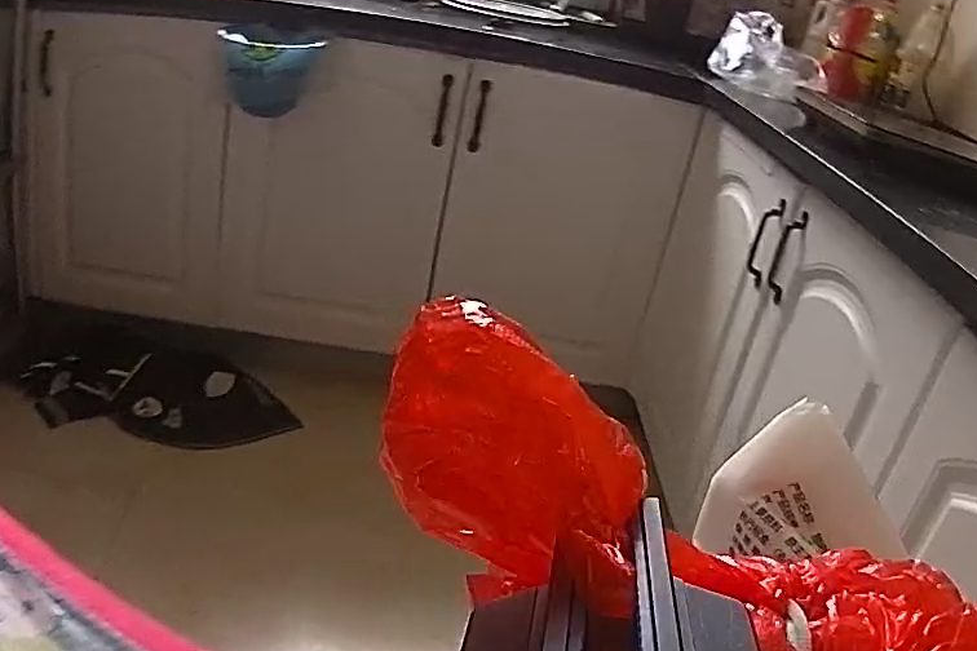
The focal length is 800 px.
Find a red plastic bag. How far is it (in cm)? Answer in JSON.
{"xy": [503, 455], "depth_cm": 10.3}
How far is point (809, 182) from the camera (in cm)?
95.3
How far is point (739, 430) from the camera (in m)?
1.065
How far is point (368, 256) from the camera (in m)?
1.395
